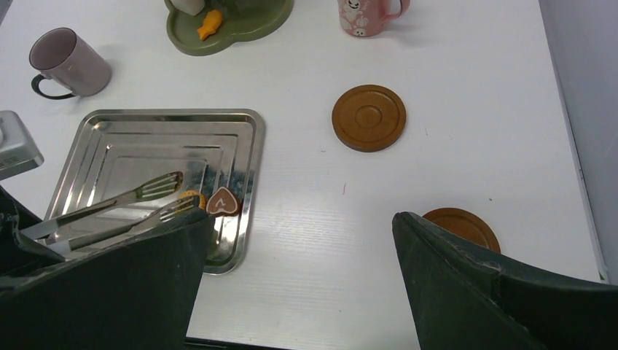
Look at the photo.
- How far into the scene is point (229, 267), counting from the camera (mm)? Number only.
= 430
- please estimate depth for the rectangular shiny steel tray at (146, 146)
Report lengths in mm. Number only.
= 530
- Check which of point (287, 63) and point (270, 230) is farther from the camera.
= point (287, 63)
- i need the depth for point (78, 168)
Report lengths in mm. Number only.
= 539
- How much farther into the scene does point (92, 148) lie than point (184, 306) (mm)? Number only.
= 431
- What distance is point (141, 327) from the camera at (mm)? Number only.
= 86
